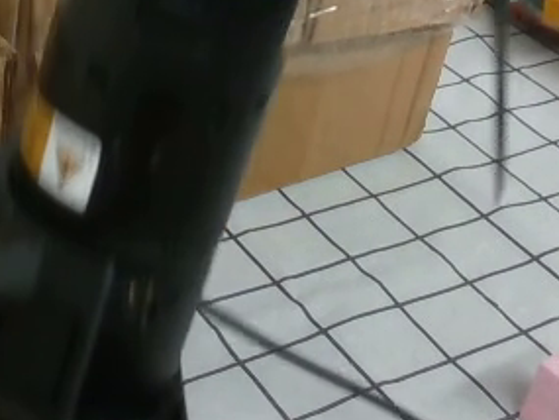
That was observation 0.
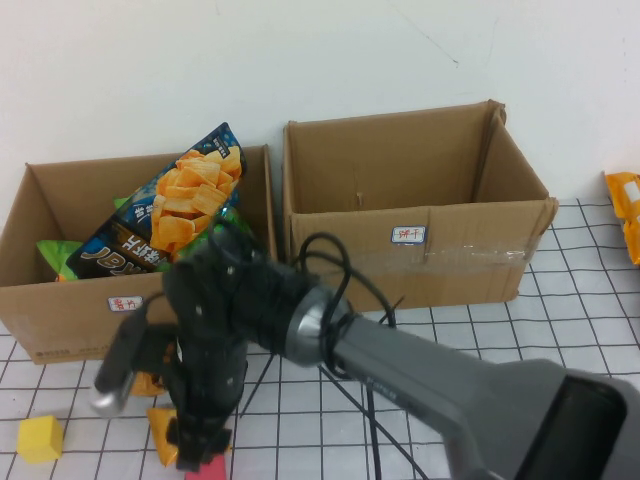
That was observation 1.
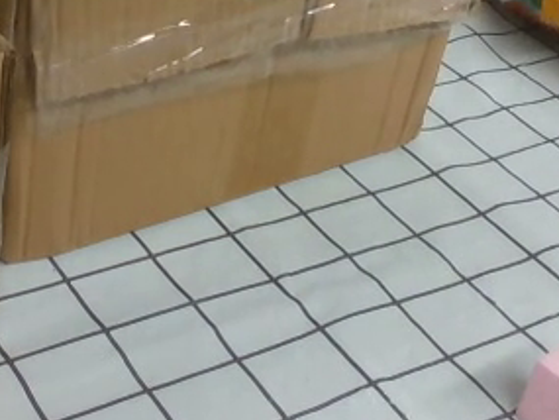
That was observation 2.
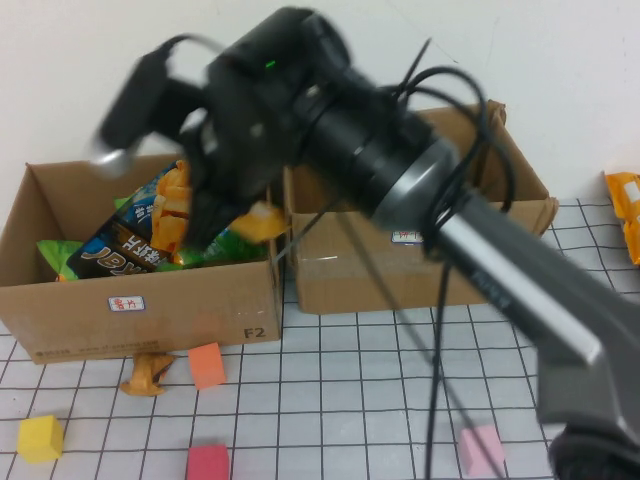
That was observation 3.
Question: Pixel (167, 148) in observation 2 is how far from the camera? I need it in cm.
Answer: 58.1 centimetres

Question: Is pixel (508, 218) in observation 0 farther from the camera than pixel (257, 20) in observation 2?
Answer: yep

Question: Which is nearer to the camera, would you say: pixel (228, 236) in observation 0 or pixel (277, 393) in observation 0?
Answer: pixel (277, 393) in observation 0

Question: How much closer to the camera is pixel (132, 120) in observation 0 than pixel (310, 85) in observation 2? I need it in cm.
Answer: 35.6 centimetres

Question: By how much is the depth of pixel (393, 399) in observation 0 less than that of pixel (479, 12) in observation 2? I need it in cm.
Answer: 34.5 centimetres

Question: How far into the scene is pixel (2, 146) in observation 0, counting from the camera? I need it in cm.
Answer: 28.9 centimetres

